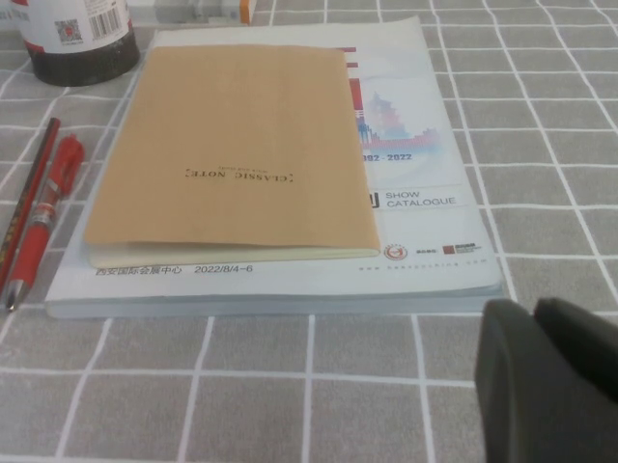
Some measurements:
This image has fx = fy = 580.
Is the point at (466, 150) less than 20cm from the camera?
No

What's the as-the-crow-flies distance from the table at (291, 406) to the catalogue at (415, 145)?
Somewhere around 19.1cm.

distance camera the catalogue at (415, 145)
36.3cm, roughly.

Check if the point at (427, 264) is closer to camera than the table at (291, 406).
No

